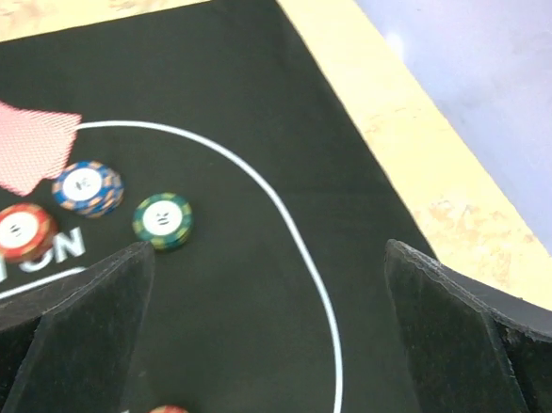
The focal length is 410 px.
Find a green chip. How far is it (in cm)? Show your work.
Position in the image: (164, 218)
Opposite edges: (133, 221), (191, 221)
Apparent size = 191 - 133 = 58 px
Actual size ≈ 4.1 cm
Distance from the camera = focal length * actual size / apparent size = 410 * 4.1 / 58 = 29.0 cm
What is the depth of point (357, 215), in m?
0.33
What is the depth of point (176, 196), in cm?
30.0
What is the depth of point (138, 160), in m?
0.33
